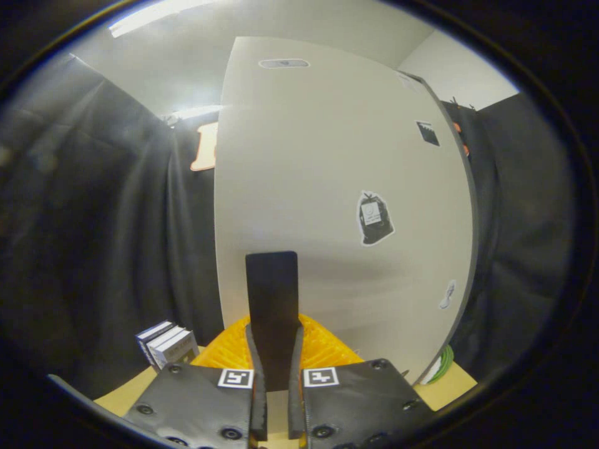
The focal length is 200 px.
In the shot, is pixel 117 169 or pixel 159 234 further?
pixel 159 234

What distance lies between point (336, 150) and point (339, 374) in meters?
0.19

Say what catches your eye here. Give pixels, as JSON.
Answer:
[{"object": "flat black handle", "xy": [271, 280]}]

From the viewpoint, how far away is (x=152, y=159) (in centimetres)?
74.8

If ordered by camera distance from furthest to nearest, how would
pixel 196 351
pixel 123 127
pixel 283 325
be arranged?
pixel 123 127 → pixel 196 351 → pixel 283 325

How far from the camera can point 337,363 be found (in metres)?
0.07

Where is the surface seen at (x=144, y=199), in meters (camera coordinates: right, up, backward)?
(-0.667, 0.137, -0.699)

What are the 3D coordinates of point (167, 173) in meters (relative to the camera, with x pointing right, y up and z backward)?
(-0.637, 0.301, -0.825)

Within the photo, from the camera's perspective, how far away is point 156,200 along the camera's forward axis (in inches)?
29.64

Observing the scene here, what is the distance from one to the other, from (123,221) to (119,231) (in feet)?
0.17

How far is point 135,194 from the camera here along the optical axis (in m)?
0.65

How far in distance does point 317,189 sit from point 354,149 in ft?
0.21

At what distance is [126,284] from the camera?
1.794ft

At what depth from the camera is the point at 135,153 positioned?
2.113 ft

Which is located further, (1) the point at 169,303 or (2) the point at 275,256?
(1) the point at 169,303

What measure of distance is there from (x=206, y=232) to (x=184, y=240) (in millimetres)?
113

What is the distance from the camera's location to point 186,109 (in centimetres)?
98.9

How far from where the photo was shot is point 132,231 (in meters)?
0.62
